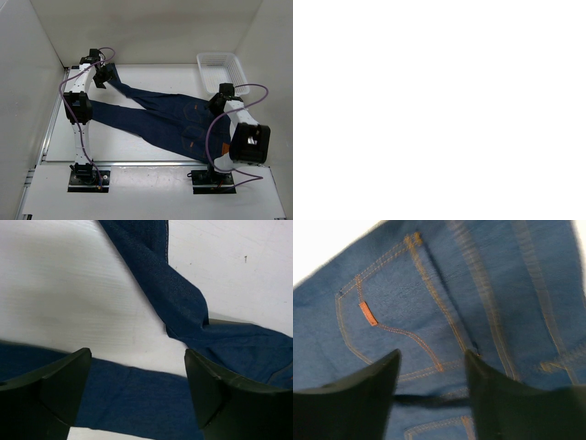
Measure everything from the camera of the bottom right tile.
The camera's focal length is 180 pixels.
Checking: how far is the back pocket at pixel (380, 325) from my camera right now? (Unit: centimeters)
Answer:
22.1 cm
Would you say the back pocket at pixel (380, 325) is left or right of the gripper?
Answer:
left
